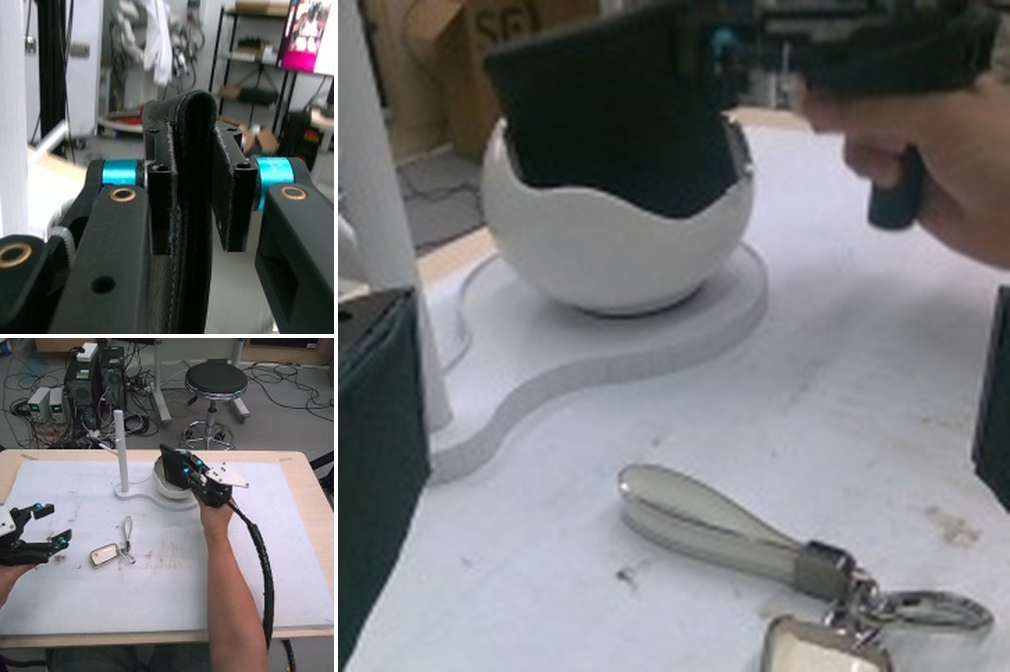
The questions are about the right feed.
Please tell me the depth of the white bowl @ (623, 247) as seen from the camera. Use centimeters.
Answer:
36.8
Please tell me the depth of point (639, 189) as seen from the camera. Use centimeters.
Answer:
37.5
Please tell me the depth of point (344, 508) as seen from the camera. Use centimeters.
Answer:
7.9
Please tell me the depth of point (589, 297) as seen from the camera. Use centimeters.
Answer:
39.1
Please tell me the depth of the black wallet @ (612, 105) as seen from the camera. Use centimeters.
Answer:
35.8
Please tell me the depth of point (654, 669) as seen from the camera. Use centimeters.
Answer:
25.1
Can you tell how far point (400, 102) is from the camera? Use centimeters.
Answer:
274.7
